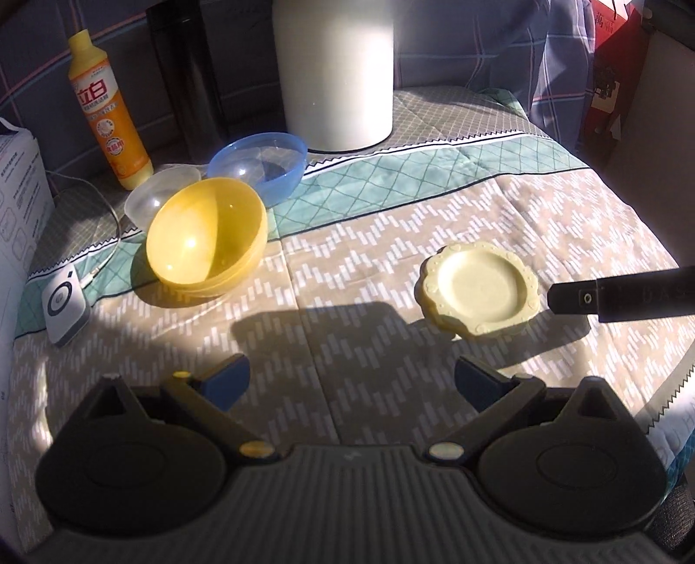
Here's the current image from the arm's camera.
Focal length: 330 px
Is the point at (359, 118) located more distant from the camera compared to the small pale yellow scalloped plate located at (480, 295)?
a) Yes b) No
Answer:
a
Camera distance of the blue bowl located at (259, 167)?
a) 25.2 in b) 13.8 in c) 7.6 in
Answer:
b
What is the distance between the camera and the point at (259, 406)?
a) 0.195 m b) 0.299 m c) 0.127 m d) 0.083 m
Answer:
a
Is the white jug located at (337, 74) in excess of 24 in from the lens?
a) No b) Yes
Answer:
a
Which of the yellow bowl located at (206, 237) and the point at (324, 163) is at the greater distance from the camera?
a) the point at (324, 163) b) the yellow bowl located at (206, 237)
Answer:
a
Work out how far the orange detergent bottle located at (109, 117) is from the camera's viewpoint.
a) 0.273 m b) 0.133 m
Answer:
a
